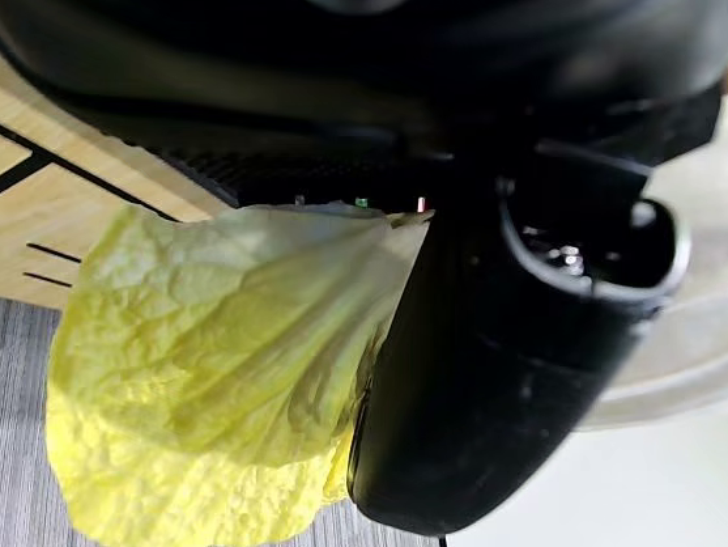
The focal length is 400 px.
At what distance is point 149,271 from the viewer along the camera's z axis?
8.7cm

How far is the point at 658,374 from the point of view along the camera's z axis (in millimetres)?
84

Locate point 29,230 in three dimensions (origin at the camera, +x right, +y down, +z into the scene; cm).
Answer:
(-39.7, -5.0, 47.8)

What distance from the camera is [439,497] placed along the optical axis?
0.072 metres

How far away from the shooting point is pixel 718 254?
0.247ft

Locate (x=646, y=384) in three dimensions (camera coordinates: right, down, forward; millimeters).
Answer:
(63, 24, 85)

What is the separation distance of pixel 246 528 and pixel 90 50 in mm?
106

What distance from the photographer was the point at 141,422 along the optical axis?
8.7 cm

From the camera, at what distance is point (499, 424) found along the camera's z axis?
5.8 cm

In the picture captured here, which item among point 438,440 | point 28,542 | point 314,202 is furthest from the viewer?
point 28,542

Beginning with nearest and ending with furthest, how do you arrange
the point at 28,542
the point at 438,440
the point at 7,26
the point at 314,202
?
the point at 7,26 < the point at 438,440 < the point at 314,202 < the point at 28,542

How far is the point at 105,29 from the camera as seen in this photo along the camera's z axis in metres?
0.045

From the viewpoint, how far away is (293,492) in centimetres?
10.1

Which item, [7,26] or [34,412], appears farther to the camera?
[34,412]

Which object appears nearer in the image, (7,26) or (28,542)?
(7,26)

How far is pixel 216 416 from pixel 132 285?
0.034m

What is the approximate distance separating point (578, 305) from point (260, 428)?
73 mm

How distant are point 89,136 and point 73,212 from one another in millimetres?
142

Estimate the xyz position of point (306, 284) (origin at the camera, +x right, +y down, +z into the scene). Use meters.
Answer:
(-0.013, 0.003, 0.089)

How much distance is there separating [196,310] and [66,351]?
0.030 m

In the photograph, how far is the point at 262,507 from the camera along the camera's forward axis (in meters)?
0.100

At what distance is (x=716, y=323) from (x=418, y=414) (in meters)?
0.062

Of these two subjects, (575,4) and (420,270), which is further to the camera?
(420,270)
